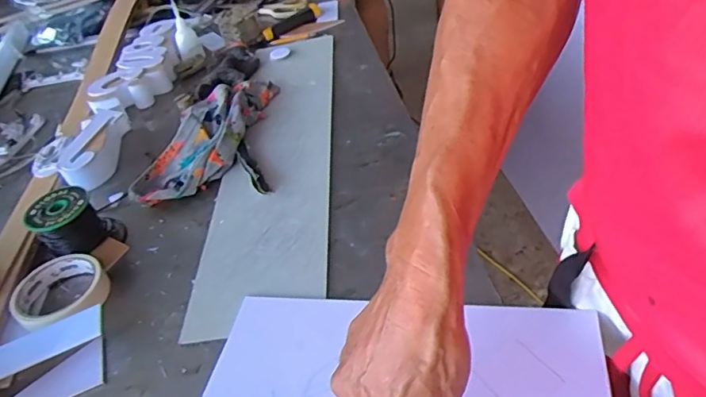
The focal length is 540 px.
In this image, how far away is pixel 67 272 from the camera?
596 mm

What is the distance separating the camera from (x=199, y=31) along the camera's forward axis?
109.3 centimetres

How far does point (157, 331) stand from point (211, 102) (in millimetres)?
364

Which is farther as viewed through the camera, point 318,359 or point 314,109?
point 314,109

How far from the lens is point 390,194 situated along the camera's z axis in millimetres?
610

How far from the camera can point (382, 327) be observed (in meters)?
0.31

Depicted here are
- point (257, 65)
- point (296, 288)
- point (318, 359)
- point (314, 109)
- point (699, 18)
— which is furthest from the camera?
point (257, 65)

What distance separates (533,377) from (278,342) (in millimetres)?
213

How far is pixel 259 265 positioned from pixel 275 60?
45.8cm

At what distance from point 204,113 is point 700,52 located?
0.65 meters

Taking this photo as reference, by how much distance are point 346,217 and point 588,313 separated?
0.26 m

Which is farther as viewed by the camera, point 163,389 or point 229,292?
point 229,292

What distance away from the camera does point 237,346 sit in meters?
0.48

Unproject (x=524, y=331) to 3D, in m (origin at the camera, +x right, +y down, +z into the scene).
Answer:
(0.138, 0.107, 0.437)

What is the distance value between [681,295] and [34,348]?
51.5 cm

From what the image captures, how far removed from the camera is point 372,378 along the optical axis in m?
0.31

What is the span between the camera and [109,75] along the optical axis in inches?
34.79

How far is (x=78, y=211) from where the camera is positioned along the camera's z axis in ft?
1.93

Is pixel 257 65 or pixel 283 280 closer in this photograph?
pixel 283 280

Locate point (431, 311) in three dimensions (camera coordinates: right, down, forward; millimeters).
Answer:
(43, 62, 297)

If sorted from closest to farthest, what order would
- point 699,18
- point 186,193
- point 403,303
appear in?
point 699,18 < point 403,303 < point 186,193

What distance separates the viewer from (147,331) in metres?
0.52

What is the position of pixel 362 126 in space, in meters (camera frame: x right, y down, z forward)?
(0.013, -0.095, 0.722)
